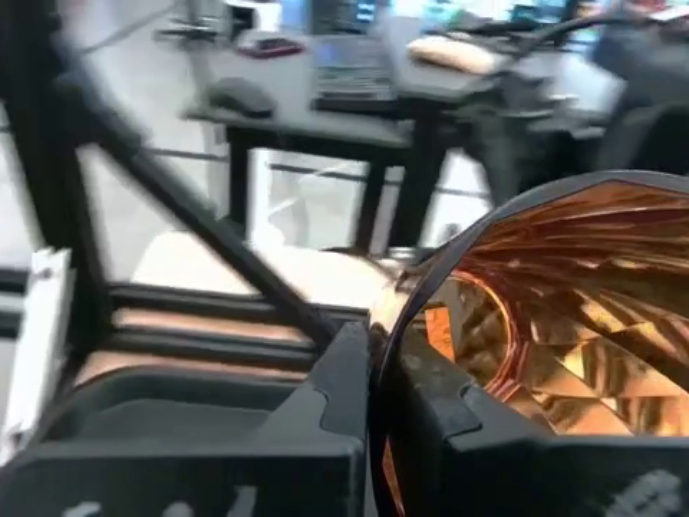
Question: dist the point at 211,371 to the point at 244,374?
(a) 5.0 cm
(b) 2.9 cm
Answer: b

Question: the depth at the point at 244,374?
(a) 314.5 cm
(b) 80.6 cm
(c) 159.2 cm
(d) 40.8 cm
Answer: d

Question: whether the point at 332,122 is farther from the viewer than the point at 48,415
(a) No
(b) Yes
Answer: b

